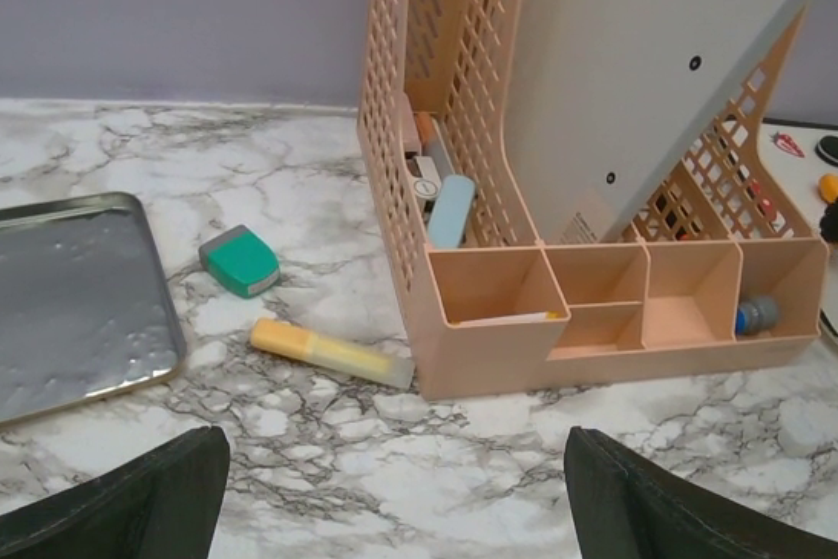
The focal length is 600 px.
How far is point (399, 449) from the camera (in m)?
0.409
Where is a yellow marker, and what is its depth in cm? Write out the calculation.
Location: (279, 337)
Edges: (253, 330), (412, 376)
Apparent size = √((412 - 253)² + (376 - 330)²) = 166 px
Real size ≈ 11.7 cm
Depth = focal length · real size / apparent size = 600 · 11.7 / 166 = 42.3 cm
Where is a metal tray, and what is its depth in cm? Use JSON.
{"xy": [51, 310], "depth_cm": 42.3}
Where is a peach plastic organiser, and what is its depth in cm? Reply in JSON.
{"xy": [642, 305], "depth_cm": 43.5}
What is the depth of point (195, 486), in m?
0.128
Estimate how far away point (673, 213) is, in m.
0.544
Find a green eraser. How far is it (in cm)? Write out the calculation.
Location: (238, 259)
Edges: (216, 237), (266, 287)
Apparent size = √((266 - 216)² + (287 - 237)²) = 71 px
Real size ≈ 5.7 cm
Depth = focal length · real size / apparent size = 600 · 5.7 / 71 = 48.2 cm
